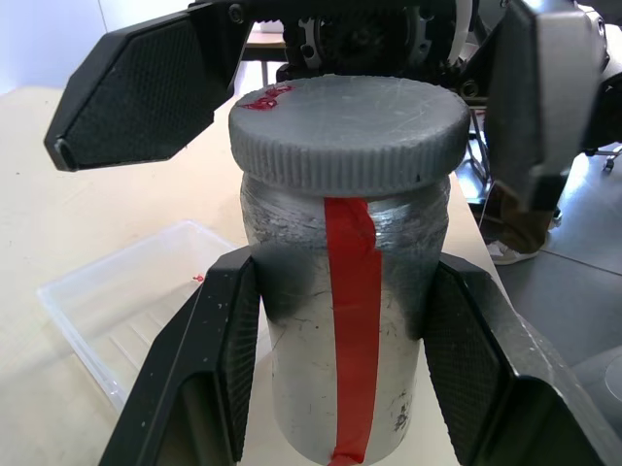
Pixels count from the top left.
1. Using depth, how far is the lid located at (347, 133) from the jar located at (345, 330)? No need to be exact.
Around 4 centimetres, point to point.
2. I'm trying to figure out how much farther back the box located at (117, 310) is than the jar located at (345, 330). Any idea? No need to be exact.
It's 19 centimetres deeper.
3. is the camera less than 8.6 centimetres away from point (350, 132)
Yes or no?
Yes
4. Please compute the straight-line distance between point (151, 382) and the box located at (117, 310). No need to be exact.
approx 24 centimetres
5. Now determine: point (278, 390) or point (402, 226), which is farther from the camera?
Farther: point (278, 390)
